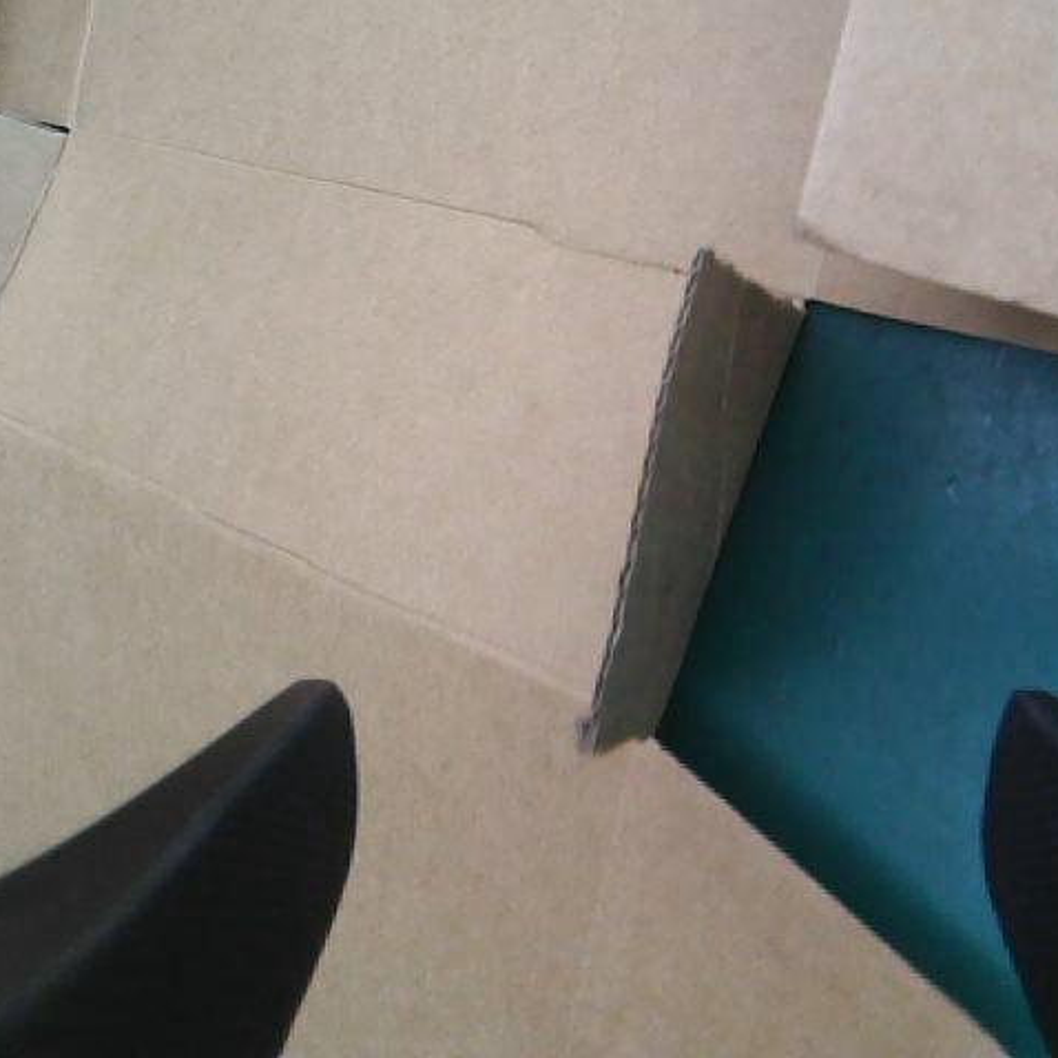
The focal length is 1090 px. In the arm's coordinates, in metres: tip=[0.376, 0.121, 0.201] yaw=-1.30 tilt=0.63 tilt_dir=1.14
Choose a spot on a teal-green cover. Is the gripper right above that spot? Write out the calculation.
Teal-green cover: pixel (1017, 552)
Going straight down, the gripper lands at: (944, 649)
Gap right in the image ≈ 0.014 m
Gap up in the image ≈ 0.021 m
Image right, in the arm's axes = (cos(yaw), sin(yaw)) = (cos(-1.30), sin(-1.30)) = (0.267, -0.964)
Image up, in the arm's axes = (-sin(yaw), cos(yaw)) = (0.964, 0.267)
Move = gap right · image right + gap up · image up = 0.014 · (0.267, -0.964) + 0.021 · (0.964, 0.267) = (0.024, -0.008) m
Target = tip + move = (0.376, 0.121) + (0.024, -0.008) = (0.400, 0.113) m
Length of the move = √(0.024² + (-0.008)²) = 0.025 m
Lined up (within 0.02 m)? 0.025 ≥ 0.02, so no
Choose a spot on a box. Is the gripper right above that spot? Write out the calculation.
Box: pixel (353, 372)
Going straight down, the gripper lands at: (944, 649)
Gap right in the image ≈ -0.165 m
Gap up in the image ≈ 0.063 m
Image right, in the arm's axes = (cos(yaw), sin(yaw)) = (cos(-1.30), sin(-1.30)) = (0.267, -0.964)
Image up, in the arm's axes = (-sin(yaw), cos(yaw)) = (0.964, 0.267)
Move = gap right · image right + gap up · image up = -0.165 · (0.267, -0.964) + 0.063 · (0.964, 0.267) = (0.017, 0.176) m
Target = tip + move = (0.376, 0.121) + (0.017, 0.176) = (0.393, 0.297) m
Length of the move = √(0.017² + 0.176²) = 0.177 m
Lined up (within 0.02 m)? 0.177 ≥ 0.02, so no
